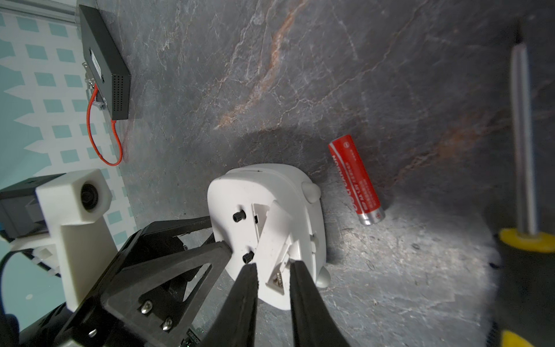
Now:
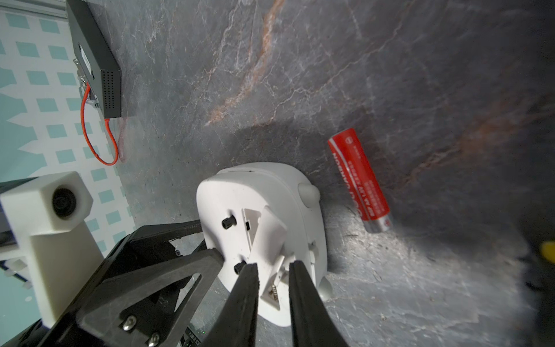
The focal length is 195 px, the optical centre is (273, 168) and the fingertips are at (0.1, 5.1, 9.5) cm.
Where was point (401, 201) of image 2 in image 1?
[390, 197]
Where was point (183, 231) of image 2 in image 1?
[192, 226]
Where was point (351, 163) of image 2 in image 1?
[348, 164]
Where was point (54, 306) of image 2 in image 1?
[77, 290]
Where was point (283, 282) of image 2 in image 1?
[287, 269]
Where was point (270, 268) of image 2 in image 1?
[275, 257]
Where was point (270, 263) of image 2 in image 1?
[276, 252]
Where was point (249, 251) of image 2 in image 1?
[257, 242]
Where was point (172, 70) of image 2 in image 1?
[183, 78]
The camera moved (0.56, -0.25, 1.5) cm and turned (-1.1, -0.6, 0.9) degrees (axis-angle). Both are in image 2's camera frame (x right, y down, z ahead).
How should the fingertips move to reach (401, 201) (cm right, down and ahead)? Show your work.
Same point in image 1: (390, 197)
Lens distortion: small, but non-square pixels can throw off triangulation
Depth by eye ≈ 9.3 cm
Right of the camera = (x - centre x) * depth / focal length = (401 - 273) * 9.3 / 195 = 6.1 cm
Down from the camera = (y - centre y) * depth / focal length = (201 - 168) * 9.3 / 195 = 1.6 cm
Offset = (right, down, depth) - fingertips = (6.1, 1.6, 9.3) - (0.1, 5.1, 9.5) = (6.0, -3.5, -0.2) cm
Would closing now pinch that exact spot? no
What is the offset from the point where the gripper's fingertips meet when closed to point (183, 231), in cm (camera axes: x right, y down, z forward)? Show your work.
Same point in image 1: (192, 226)
Lens distortion: small
With the camera's turn undone = (192, 226) rotated by (1.1, 0.6, -0.9) degrees = (196, 223)
Parallax in x = 196 - 183 = 13 px
Pixels from centre = 196 - 273 = -77 px
Depth = (focal length * move right - pixels from centre * move ahead) / parallax = (195 * 0.56 - (-77) * 1.5) / 13 = (109.2 - (-115.5)) / 13 = 224.7 / 13 = 17.3 cm
Right of the camera ≈ -8.0 cm
Down from the camera ≈ 5.2 cm
Offset = (right, down, depth) - fingertips = (-8.0, 5.2, 17.3) - (0.1, 5.1, 9.5) = (-8.1, 0.1, 7.8) cm
Would closing now pinch that exact spot? no
